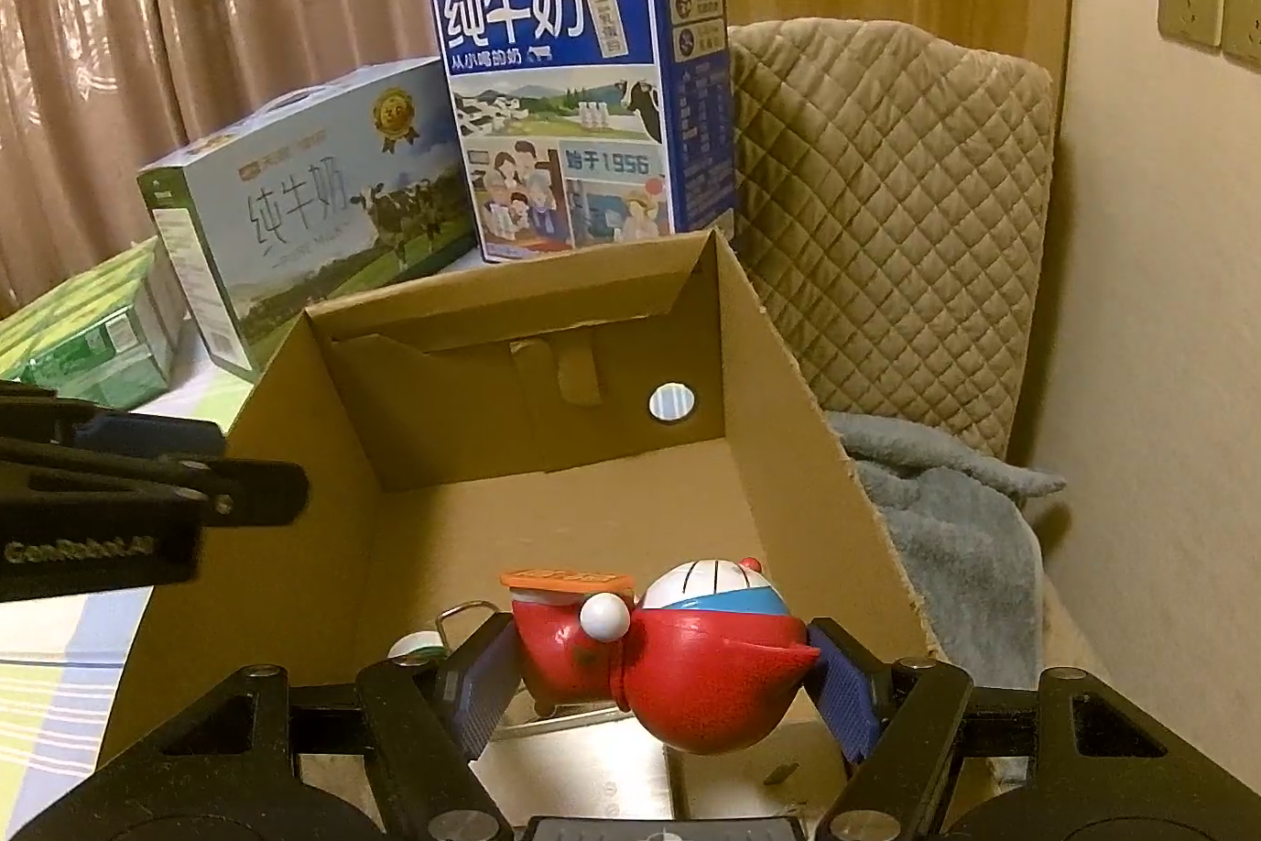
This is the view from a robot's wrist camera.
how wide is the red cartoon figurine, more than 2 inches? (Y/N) N
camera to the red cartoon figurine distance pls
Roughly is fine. about 5 inches
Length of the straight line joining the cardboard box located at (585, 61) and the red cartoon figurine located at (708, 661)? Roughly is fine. about 18 inches
